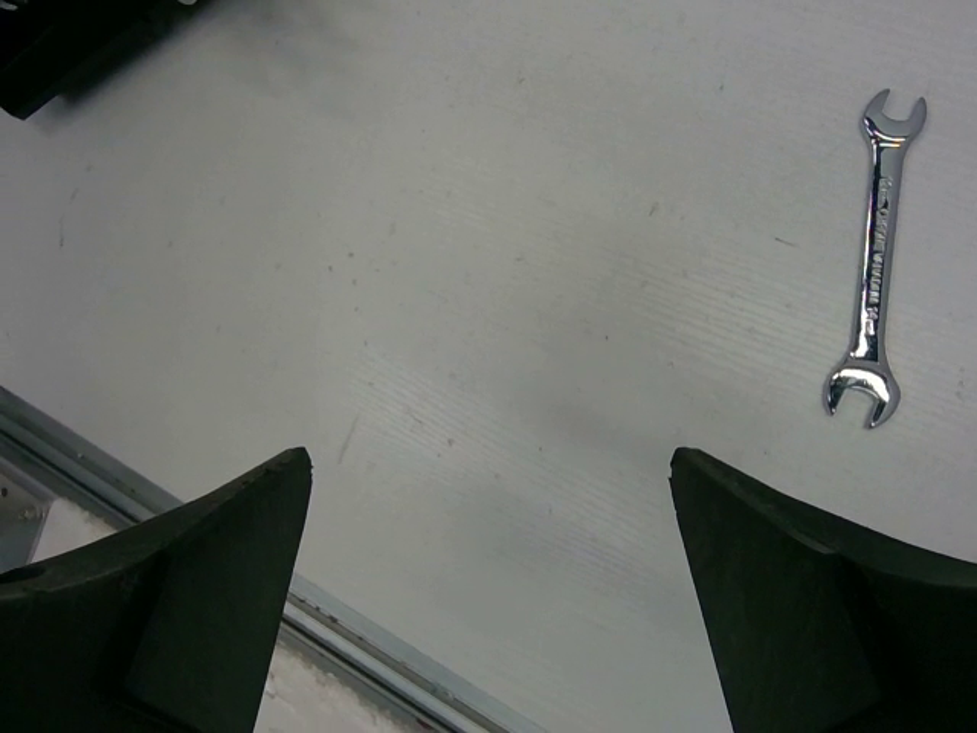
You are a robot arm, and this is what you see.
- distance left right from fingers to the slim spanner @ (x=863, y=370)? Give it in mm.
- Right 166 mm.
